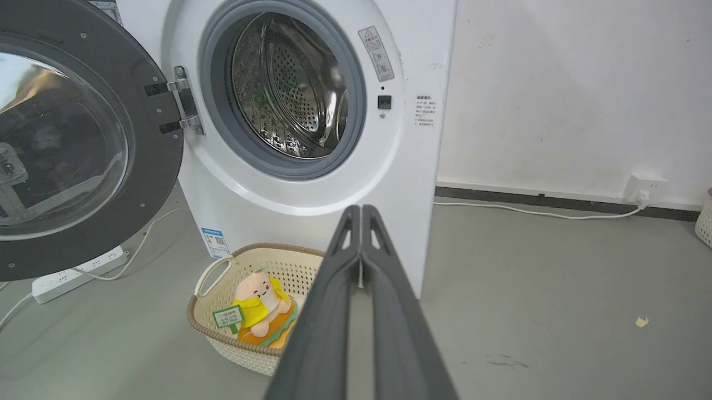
door pixel - 83,139
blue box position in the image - Not in this picture.
